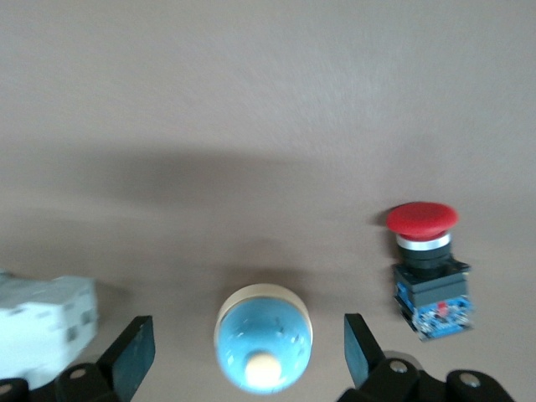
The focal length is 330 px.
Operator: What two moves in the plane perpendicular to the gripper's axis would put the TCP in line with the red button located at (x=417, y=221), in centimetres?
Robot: right 9.3cm / up 4.7cm
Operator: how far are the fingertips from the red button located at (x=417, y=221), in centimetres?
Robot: 10.7cm
